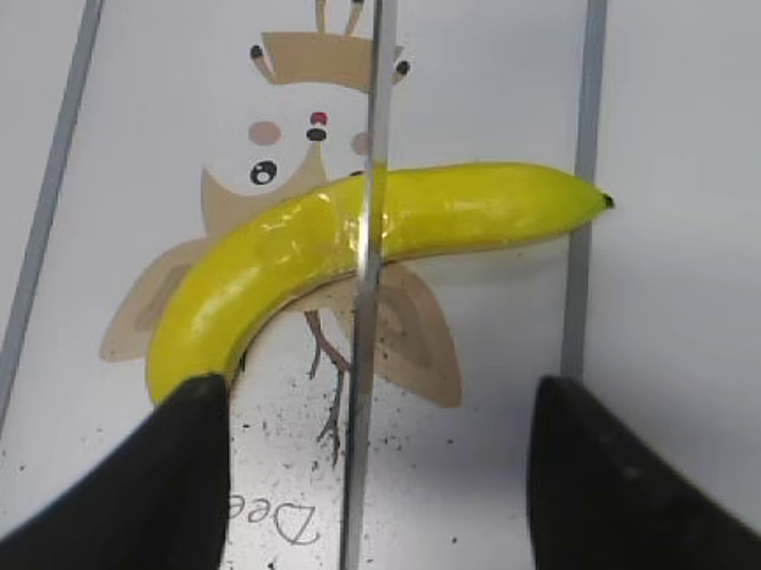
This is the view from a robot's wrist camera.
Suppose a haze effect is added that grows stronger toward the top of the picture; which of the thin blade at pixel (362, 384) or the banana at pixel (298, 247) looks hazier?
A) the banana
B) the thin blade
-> A
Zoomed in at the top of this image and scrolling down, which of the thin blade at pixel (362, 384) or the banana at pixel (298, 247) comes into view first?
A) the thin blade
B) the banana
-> B
